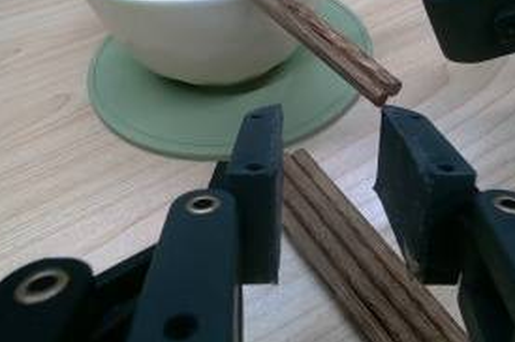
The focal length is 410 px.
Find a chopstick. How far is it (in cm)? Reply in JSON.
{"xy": [397, 312], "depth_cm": 13.1}
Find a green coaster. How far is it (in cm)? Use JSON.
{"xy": [175, 117], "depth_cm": 19.8}
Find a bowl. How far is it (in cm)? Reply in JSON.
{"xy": [187, 25], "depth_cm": 15.4}
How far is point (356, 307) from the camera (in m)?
0.13
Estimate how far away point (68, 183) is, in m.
0.18
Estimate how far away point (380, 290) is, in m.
0.14
